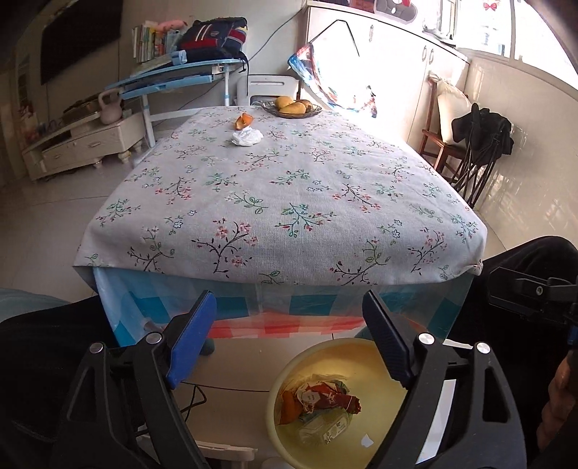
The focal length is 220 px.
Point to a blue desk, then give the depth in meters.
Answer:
[173, 78], 0.824 meters

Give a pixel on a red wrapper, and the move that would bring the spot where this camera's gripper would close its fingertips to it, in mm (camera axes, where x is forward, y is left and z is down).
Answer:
(325, 395), offset (191, -69, 257)

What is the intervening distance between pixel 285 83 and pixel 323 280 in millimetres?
1260

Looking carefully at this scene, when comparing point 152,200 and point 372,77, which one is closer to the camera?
point 152,200

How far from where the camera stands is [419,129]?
1.236 metres

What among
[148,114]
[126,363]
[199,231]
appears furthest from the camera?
[148,114]

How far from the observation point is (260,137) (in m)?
0.330

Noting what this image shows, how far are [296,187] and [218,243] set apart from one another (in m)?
0.106

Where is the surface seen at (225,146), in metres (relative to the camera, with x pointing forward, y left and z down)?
(0.317, 0.097, -0.137)

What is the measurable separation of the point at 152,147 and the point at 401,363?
1.704m

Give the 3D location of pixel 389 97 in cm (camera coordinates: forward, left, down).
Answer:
(109.9, -64.0, -85.7)

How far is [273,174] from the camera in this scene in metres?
0.258

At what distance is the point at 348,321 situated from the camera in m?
0.336

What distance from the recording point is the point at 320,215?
0.661 ft

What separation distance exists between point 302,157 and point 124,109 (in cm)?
161.5

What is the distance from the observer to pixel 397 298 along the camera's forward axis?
0.856 ft

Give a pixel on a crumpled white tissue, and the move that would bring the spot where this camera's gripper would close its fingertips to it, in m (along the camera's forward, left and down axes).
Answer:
(247,137), offset (0.181, 0.060, -0.181)

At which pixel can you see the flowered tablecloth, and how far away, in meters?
(289, 188), 0.236 meters

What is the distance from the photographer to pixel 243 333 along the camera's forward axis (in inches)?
13.33

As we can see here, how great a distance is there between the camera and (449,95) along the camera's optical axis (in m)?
0.911

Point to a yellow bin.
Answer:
[379,364]

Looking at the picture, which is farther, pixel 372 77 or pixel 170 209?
pixel 372 77
